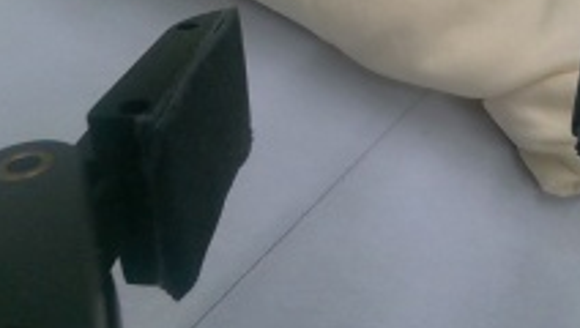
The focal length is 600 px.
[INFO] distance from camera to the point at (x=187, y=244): 9.1 centimeters.
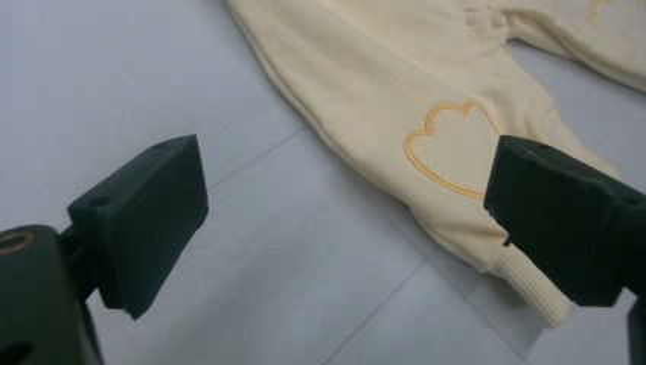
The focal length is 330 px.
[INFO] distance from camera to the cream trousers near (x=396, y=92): 17.6 centimeters.
